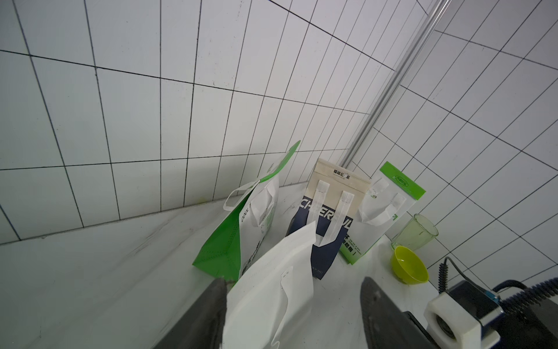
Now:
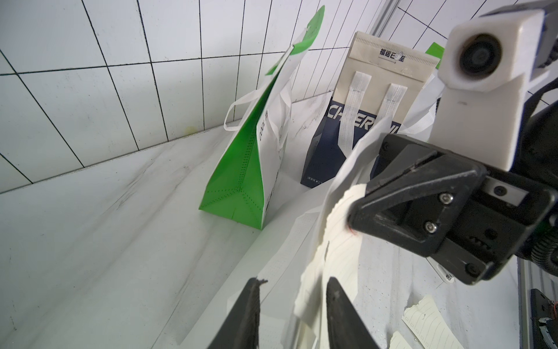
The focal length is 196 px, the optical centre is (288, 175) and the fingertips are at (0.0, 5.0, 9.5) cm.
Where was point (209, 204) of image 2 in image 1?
[201, 261]
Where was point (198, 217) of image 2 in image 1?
[190, 271]
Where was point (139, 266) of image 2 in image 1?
[137, 303]
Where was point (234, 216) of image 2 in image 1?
[218, 274]
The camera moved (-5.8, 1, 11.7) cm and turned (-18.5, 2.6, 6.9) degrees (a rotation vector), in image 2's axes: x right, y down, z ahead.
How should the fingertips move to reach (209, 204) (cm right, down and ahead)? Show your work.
In image 1: (201, 261)
Lens distortion: small
Without the rotation = (201, 261) rotated by (18.5, -2.6, -6.9) degrees = (205, 203)
Disparity in x = 205 − 209 = -4 px, too small to triangulate
Estimated depth ≈ 31.1 cm
Right of the camera ≈ -12.5 cm
Down from the camera ≈ 4.3 cm
Offset = (right, down, depth) − fingertips = (-12.5, 4.3, 31.1) − (0.0, 5.0, 9.5) = (-12.5, -0.7, 21.6) cm
If I closed now, would that point be between the fingertips? no
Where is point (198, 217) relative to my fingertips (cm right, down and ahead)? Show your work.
In image 1: (190, 271)
Lens distortion: small
Without the rotation = (190, 271) rotated by (18.5, -2.6, -6.9) degrees = (197, 213)
Disparity in y = 213 − 217 = -4 px, too small to triangulate
Estimated depth ≈ 31.1 cm
Right of the camera ≈ -14.4 cm
Down from the camera ≈ 6.3 cm
Offset = (right, down, depth) − fingertips = (-14.4, 6.3, 31.1) − (0.0, 5.0, 9.5) = (-14.4, 1.3, 21.6) cm
If I closed now, would that point be between the fingertips? no
